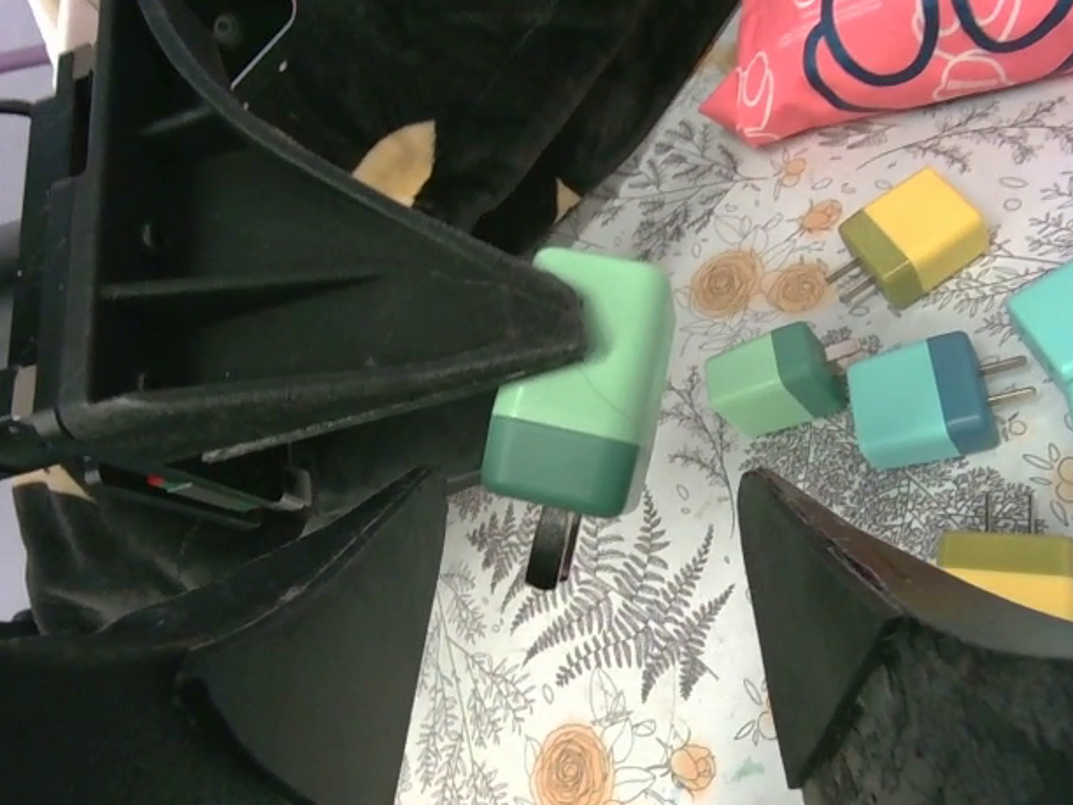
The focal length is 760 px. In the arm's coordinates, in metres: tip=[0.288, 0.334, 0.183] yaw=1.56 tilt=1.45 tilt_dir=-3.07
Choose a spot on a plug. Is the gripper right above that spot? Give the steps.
Plug: pixel (919, 391)
Where the gripper would land: (590, 486)
Gap right in the image ≈ 0.042 m
Gap up in the image ≈ 0.081 m
Image right, in the arm's axes = (cos(yaw), sin(yaw)) = (cos(1.56), sin(1.56)) = (0.011, 1.000)
Image up, in the arm's axes = (-sin(yaw), cos(yaw)) = (-1.000, 0.011)
Move = gap right * image right + gap up * image up = 0.042 * (0.011, 1.000) + 0.081 * (-1.000, 0.011) = (-0.081, 0.043) m
Goal = tip + move = (0.288, 0.334) + (-0.081, 0.043) = (0.207, 0.377) m
Length of the move = sqrt((-0.081)^2 + 0.043^2) = 0.092 m
Lined up (within 0.02 m)? 0.092 >= 0.02, so no
